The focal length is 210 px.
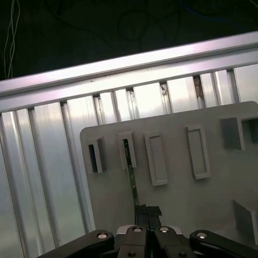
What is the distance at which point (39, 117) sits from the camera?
254 mm

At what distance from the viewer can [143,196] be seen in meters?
0.242

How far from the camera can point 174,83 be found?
249mm

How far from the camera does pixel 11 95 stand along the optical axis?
25.5 cm

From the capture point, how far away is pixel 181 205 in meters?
0.240

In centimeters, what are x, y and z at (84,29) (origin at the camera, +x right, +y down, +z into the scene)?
(-22.6, -50.0, 107.9)

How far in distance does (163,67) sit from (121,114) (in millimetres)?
73

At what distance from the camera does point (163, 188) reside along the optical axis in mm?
241

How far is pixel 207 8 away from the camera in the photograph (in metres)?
1.062

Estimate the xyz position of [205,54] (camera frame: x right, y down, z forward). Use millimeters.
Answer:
(89, -88, 248)

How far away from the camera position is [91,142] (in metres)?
0.221

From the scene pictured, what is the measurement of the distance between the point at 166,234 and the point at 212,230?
0.524ft

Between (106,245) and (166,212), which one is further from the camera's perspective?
(166,212)

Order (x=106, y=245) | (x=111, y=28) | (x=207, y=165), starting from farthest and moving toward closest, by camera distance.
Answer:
(x=111, y=28) > (x=207, y=165) > (x=106, y=245)

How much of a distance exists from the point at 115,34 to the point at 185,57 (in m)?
0.921

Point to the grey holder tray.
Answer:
[192, 199]

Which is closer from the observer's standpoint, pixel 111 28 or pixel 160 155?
pixel 160 155

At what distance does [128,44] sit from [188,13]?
33.8cm
